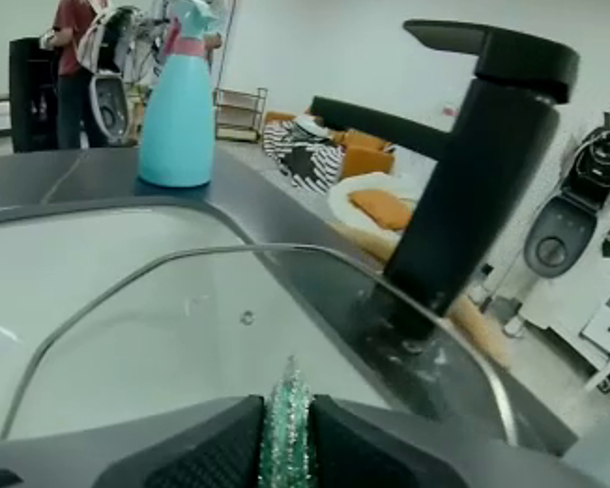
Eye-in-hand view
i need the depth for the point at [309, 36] Roughly 3.629 metres.
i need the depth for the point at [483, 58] Roughly 0.113 metres.
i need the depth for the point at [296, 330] Roughly 0.177 metres.
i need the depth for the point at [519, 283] Roughly 1.621 metres.
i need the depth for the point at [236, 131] Roughly 4.128 metres.
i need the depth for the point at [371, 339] Roughly 0.166 metres.
